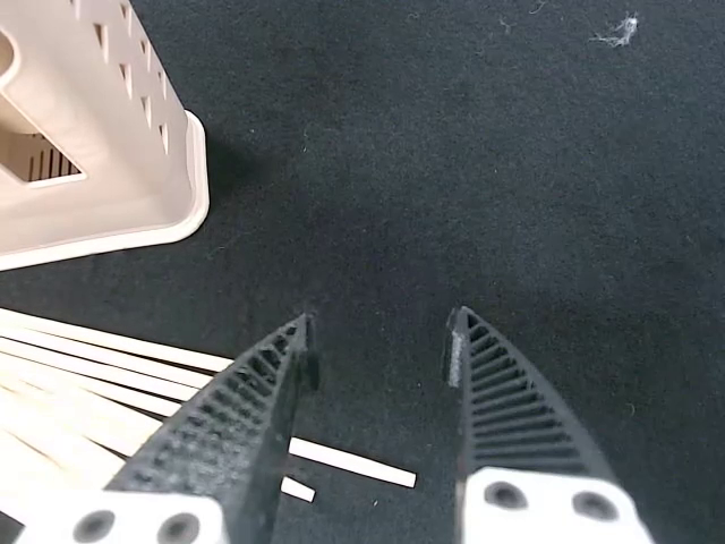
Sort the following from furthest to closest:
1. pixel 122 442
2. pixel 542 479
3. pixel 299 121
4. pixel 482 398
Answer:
pixel 299 121 > pixel 122 442 > pixel 482 398 > pixel 542 479

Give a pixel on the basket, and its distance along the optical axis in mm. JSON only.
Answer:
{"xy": [92, 147], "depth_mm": 167}

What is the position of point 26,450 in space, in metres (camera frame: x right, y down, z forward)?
(-0.128, 0.072, 0.200)

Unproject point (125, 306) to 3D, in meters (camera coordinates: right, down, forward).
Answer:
(-0.099, 0.018, 0.221)

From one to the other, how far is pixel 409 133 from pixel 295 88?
63 millimetres

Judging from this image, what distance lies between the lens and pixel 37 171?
18.3 cm

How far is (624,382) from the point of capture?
19.6 cm

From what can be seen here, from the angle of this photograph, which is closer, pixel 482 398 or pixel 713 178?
pixel 482 398

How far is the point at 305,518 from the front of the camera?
0.614 ft

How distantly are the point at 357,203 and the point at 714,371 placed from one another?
0.156 m

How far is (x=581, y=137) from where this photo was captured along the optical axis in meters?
0.235

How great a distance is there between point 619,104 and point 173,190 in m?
0.203

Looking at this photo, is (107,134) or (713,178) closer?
(107,134)

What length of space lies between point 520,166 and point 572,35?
80 millimetres

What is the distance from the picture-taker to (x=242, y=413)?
9.9cm

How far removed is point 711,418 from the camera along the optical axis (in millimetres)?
189

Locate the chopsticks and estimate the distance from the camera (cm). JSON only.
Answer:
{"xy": [68, 379], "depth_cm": 20.9}

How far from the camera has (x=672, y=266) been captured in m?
0.210

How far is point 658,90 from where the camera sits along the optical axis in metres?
0.241
